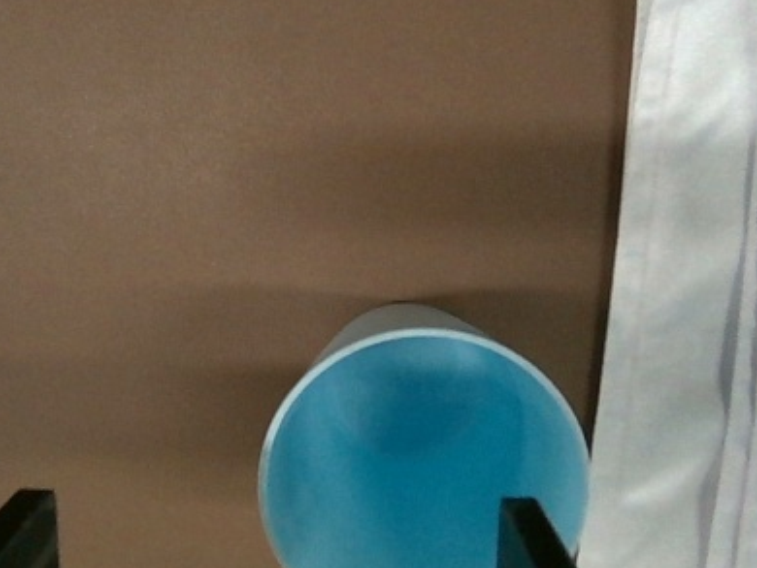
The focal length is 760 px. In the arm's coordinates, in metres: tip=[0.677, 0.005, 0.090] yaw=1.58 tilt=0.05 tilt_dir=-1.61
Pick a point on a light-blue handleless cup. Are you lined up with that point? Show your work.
Light-blue handleless cup: pixel (418, 423)
Spot straight below the gripper: (291, 478)
Offset right in the image ≈ 0.037 m
Offset up in the image ≈ -0.006 m, ignoring height (the point only appears above the landing spot because of the viewpoint)
Image right, in the arm's axes = (cos(yaw), sin(yaw)) = (cos(1.58), sin(1.58)) = (-0.009, 1.000)
Image up, in the arm's axes = (-sin(yaw), cos(yaw)) = (-1.000, -0.009)
Move = offset right · image right + offset up · image up = 0.037 · (-0.009, 1.000) + (-0.006) · (-1.000, -0.009) = (0.006, 0.037) m
New position = tip + move = (0.677, 0.005) + (0.006, 0.037) = (0.683, 0.042) m
Length of the move = √(0.006² + 0.037²) = 0.037 m
Lined up (within 0.02 m)? 0.037 ≥ 0.02, so no
